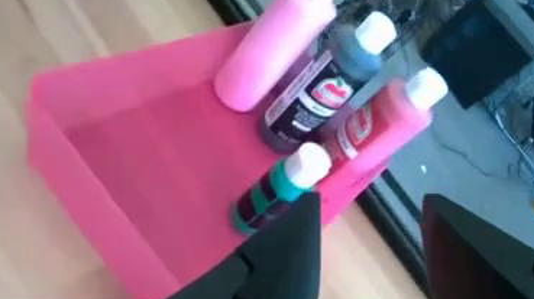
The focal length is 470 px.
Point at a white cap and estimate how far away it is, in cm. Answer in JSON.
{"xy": [307, 165], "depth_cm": 32.9}
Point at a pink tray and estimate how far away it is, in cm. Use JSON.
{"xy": [146, 156], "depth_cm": 36.9}
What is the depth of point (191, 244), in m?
0.351
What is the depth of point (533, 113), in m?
3.201
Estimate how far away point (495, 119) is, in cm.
298.9
